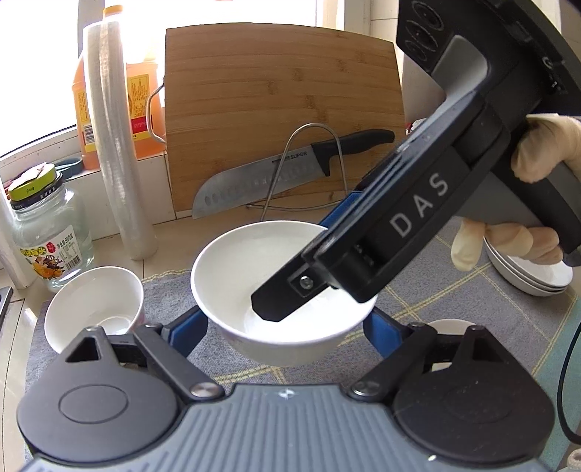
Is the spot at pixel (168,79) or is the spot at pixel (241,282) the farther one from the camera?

the spot at pixel (168,79)

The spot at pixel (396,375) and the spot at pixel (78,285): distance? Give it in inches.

11.2 inches

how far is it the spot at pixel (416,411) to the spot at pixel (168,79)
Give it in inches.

14.6 inches

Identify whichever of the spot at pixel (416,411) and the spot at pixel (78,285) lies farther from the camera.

the spot at pixel (78,285)

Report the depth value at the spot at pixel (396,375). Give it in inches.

2.5 inches

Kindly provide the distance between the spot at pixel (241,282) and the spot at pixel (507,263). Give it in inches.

12.8 inches

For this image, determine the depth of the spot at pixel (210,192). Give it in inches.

12.6 inches

